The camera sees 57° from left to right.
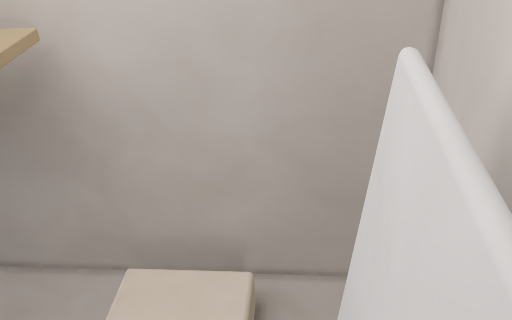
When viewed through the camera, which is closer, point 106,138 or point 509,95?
point 509,95

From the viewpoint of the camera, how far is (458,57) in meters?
1.225

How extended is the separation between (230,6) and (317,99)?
40.5cm

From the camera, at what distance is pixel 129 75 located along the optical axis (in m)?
1.561

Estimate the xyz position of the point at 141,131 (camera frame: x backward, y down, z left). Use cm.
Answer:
(-167.6, -10.1, 40.5)

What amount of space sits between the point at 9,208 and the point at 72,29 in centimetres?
86.5

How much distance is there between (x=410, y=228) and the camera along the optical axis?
694 millimetres

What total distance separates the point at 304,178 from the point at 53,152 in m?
0.934

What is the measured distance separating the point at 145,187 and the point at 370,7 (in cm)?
103.1

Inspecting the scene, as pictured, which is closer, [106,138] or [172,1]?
[172,1]

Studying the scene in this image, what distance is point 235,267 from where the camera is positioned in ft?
6.587

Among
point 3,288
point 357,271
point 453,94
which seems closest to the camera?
point 357,271

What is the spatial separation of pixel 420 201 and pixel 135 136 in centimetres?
123.2

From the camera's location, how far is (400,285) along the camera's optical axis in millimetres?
717

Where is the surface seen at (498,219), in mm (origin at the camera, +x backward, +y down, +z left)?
(-459, 58, -235)

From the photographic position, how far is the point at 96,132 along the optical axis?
66.73 inches

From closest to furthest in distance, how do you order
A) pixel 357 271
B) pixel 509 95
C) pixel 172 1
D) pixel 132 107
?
pixel 509 95 < pixel 357 271 < pixel 172 1 < pixel 132 107

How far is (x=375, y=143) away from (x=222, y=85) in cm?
55.6

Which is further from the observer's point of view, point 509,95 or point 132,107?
point 132,107

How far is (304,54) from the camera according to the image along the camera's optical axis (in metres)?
1.471

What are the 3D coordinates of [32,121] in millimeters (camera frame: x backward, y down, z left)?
(-1692, -138, 799)

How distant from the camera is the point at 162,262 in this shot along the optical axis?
2029mm

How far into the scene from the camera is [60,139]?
1.725m
